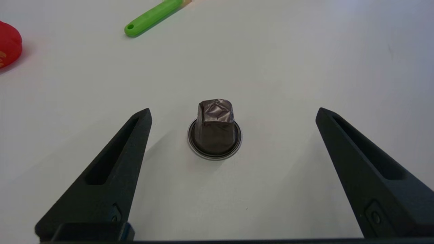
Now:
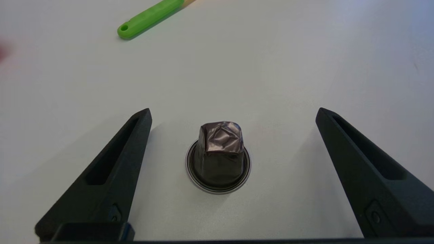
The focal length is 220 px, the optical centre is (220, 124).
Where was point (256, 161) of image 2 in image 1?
[246, 134]
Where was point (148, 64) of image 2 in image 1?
[152, 57]
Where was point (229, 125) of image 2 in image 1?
[222, 101]
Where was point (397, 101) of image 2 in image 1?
[371, 84]
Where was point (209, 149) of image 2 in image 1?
[205, 120]
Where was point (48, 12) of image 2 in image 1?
[62, 15]
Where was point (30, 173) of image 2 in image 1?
[59, 147]
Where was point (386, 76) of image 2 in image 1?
[363, 63]
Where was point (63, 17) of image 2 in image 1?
[75, 19]
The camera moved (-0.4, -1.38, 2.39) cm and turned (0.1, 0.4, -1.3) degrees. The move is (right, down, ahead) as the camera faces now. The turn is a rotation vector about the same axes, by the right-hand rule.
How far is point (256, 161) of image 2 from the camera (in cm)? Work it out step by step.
Match in image 1: (246, 134)
Lens distortion: small
Without the rotation = (246, 134) rotated by (-0.1, -0.4, 1.3) degrees = (244, 135)
Parallax in y = 135 − 161 = -26 px
Pixels from centre = 135 − 124 = 11 px
Depth = (focal length × move down − pixels from centre × move ahead) ÷ parallax = (220 × (-1.38) − 11 × 2.39) ÷ (-26) = (-303.6 − 26.29) ÷ (-26) = -329.89 ÷ (-26) = 12.7 cm
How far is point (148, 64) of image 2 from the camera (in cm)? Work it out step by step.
Match in image 1: (152, 57)
Lens distortion: small
Without the rotation = (152, 57) rotated by (-0.1, -0.4, 1.3) degrees = (152, 56)
Parallax in y = 56 − 64 = -8 px, too small to triangulate
Depth by eye ≈ 17.2 cm
